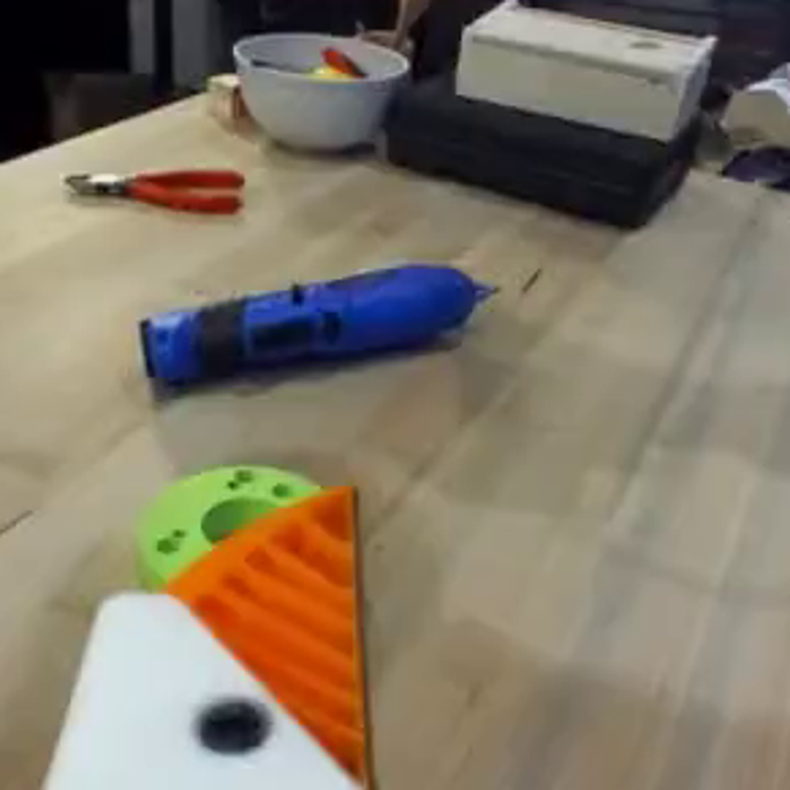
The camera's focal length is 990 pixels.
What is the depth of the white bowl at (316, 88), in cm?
82.8
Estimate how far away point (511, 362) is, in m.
0.592
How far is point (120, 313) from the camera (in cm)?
59.5
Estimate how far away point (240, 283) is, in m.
0.645
